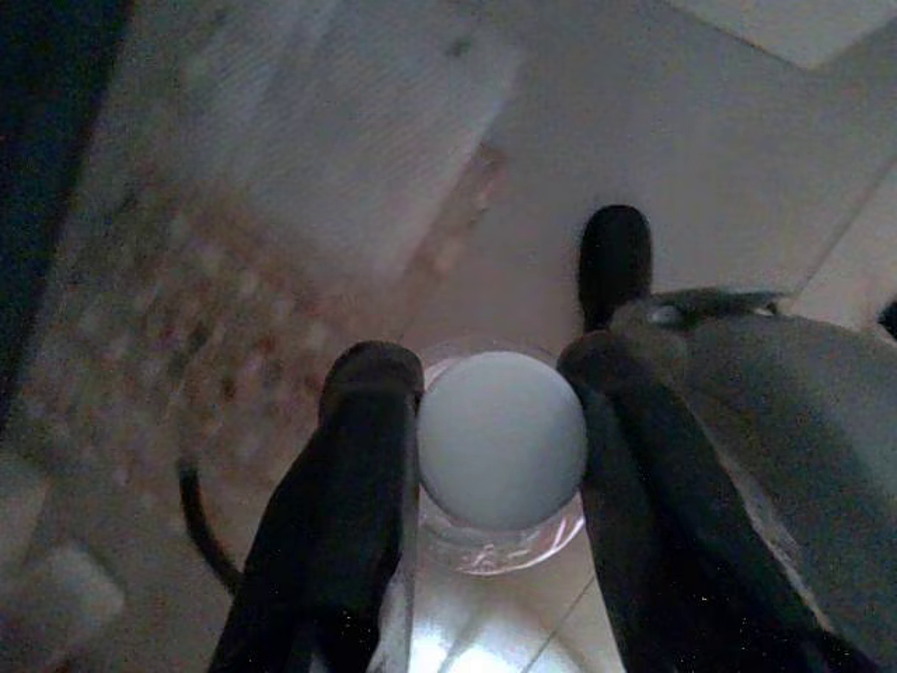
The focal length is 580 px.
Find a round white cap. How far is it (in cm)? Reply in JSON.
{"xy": [499, 421], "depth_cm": 8.6}
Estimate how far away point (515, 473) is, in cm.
8.5
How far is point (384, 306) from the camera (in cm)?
62.7
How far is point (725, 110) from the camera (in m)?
0.54
